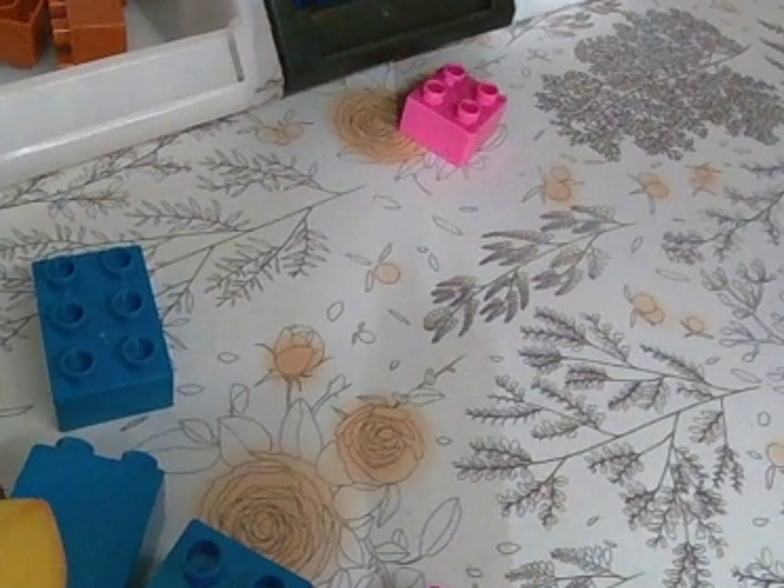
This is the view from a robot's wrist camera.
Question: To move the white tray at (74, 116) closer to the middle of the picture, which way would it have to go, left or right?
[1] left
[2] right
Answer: 2

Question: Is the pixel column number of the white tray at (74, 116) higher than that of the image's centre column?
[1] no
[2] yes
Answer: 1

